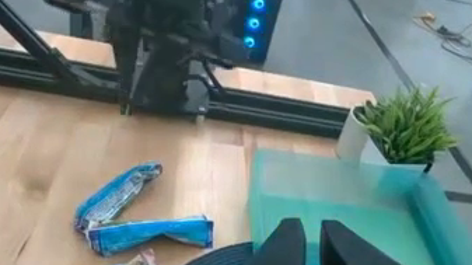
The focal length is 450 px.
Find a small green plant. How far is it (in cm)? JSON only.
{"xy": [401, 119], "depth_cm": 61.2}
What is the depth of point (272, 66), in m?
3.109
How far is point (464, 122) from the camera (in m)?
3.328
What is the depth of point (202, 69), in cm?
73.0
